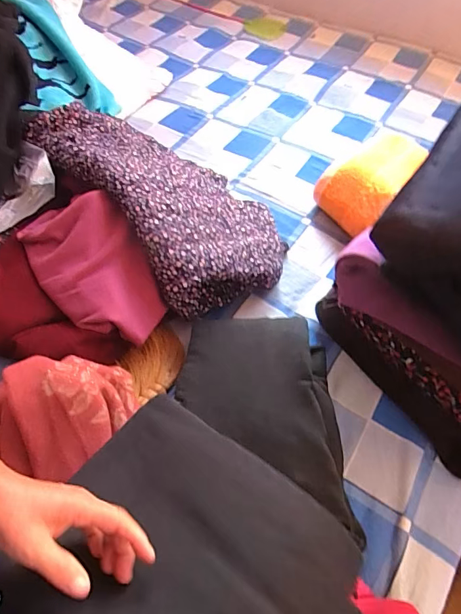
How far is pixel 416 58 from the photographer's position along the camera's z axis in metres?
1.276

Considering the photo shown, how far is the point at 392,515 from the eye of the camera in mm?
603

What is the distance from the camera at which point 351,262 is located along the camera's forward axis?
0.570 metres

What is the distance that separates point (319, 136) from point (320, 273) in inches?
17.64

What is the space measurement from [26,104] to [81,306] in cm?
45.7

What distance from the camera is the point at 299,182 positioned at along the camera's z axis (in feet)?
3.259

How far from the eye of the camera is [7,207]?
724 millimetres

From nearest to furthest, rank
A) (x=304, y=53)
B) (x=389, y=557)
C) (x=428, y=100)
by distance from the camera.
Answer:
1. (x=389, y=557)
2. (x=428, y=100)
3. (x=304, y=53)

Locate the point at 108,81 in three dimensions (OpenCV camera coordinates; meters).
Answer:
(-0.352, -0.652, 1.140)

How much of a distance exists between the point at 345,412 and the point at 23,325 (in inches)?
21.72

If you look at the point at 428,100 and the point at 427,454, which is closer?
the point at 427,454

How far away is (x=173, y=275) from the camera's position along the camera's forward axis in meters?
0.663

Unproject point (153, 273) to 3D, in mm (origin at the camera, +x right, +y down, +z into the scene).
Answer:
(-130, -56, 673)

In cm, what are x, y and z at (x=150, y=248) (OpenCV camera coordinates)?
(-13.5, -9.7, 66.6)

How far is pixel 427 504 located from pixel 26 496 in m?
0.554

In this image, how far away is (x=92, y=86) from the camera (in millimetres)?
947

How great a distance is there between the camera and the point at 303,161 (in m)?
1.036

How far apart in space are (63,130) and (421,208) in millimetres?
660

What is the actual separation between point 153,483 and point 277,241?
53.6 centimetres

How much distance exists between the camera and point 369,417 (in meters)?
0.686

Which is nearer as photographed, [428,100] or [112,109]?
[112,109]

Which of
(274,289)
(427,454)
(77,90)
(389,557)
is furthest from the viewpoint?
(77,90)

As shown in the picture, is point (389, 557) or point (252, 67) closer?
point (389, 557)
